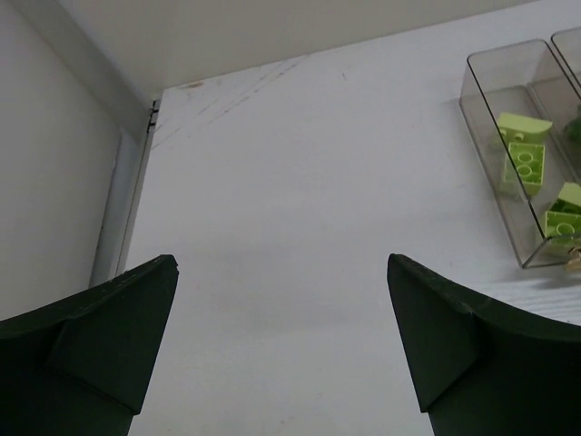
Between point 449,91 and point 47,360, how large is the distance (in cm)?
47.8

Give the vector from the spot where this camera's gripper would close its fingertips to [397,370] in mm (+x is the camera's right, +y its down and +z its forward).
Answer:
(96, 112, 158)

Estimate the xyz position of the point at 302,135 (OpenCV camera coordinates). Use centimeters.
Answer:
(1.2, -11.3, 46.1)

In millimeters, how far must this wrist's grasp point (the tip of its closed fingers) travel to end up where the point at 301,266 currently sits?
228

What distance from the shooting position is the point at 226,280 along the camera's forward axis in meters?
0.390

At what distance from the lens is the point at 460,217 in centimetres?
35.8

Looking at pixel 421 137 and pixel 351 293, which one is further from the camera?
pixel 421 137

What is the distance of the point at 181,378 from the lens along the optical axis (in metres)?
0.351

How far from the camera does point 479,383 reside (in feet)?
0.251

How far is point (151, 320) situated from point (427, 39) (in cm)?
52.0

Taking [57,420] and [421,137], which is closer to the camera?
[57,420]

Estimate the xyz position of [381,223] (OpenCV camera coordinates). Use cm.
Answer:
(9.4, 0.1, 37.6)

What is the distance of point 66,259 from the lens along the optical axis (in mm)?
476

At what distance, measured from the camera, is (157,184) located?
486 mm

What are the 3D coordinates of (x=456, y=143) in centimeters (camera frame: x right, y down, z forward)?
(18.5, -9.1, 40.0)

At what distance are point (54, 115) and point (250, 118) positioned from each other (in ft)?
0.909

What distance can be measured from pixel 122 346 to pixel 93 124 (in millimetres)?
580

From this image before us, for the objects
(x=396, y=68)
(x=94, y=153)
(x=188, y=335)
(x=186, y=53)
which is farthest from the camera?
(x=94, y=153)

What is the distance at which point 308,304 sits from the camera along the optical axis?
354mm

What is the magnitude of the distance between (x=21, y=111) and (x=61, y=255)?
18.9cm

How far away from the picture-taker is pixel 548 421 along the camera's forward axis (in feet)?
0.197

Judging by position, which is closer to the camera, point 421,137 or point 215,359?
point 215,359

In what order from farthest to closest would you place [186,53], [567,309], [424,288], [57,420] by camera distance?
[186,53], [567,309], [424,288], [57,420]

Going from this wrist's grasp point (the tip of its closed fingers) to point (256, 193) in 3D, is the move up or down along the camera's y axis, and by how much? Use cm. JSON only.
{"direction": "up", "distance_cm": 5.2}

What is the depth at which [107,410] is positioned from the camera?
0.316 ft

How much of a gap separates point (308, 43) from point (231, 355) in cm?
43.5

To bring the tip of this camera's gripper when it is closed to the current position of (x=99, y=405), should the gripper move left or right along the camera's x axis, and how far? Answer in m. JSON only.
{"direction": "left", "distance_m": 0.045}
